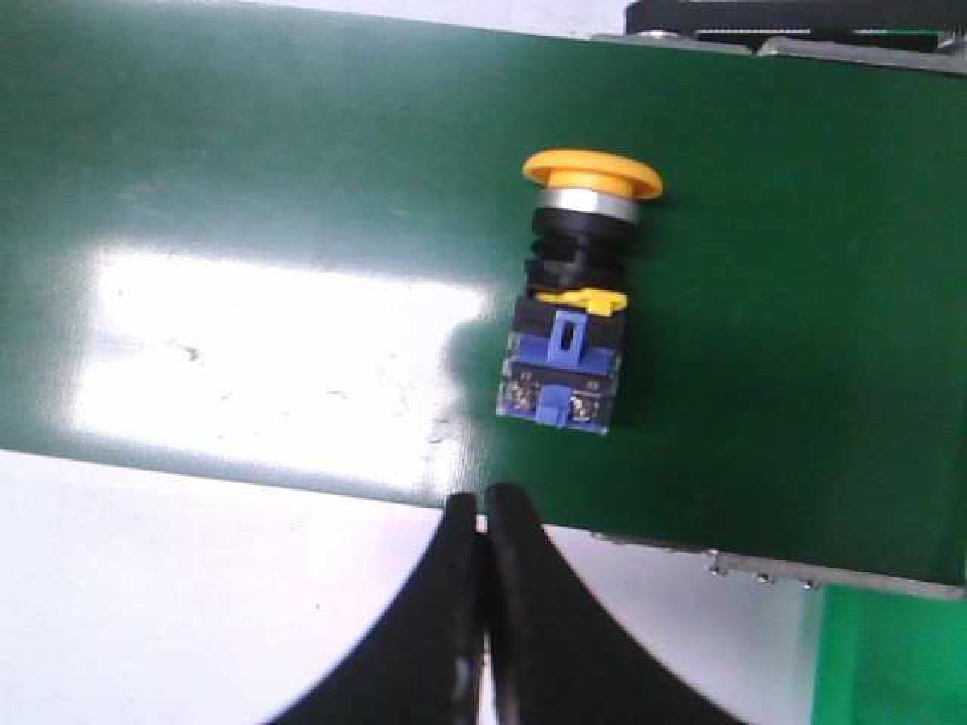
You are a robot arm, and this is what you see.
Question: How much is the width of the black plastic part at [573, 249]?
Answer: 2.5 cm

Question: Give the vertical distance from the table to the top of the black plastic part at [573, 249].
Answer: 7.8 cm

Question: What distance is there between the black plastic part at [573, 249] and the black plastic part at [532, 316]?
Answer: 2.1 cm

